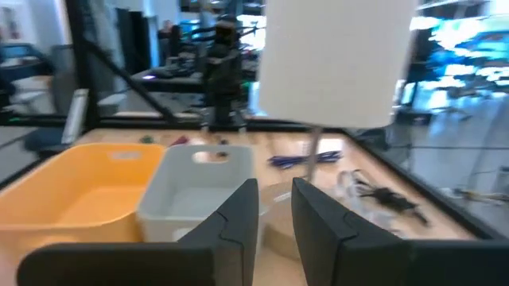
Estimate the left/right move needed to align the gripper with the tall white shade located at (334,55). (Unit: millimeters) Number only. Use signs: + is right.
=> 63
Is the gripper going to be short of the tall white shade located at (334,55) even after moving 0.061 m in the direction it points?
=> yes
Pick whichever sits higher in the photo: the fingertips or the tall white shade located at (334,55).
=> the tall white shade located at (334,55)
